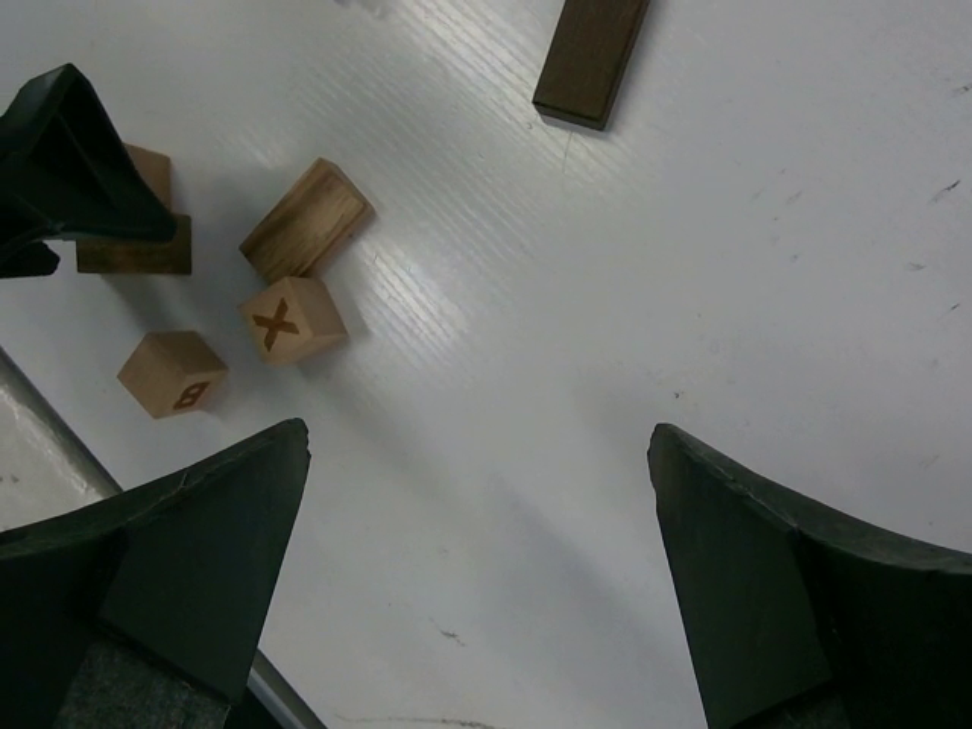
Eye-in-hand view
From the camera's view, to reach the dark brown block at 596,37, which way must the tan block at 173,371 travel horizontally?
Right
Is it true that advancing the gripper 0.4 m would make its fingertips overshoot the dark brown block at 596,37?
Yes
